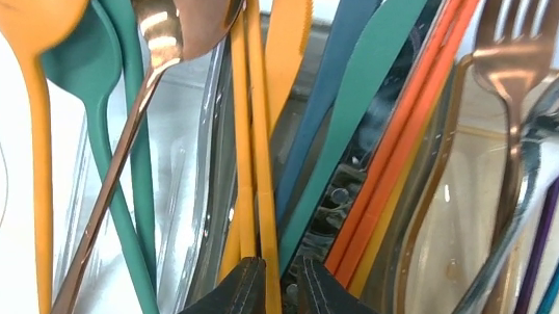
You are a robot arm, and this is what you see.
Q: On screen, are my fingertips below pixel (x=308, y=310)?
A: no
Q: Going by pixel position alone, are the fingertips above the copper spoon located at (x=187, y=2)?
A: no
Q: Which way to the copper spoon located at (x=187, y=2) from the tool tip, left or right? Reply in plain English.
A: left
